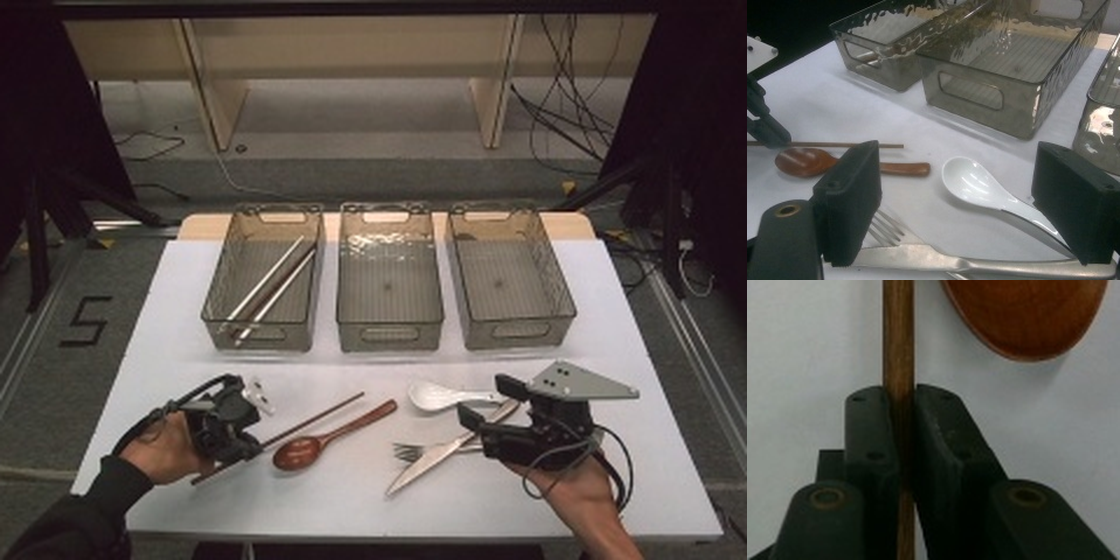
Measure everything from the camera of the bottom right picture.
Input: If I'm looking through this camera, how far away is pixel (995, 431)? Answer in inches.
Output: Maybe 4.8 in.
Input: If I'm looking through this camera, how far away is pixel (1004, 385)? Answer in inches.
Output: Maybe 4.8 in.
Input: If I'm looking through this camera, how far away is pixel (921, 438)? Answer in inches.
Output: Maybe 3.5 in.
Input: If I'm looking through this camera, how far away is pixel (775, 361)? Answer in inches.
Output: Maybe 4.3 in.
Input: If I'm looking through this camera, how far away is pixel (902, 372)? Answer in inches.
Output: Maybe 3.8 in.
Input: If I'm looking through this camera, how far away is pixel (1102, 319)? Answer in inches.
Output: Maybe 4.8 in.
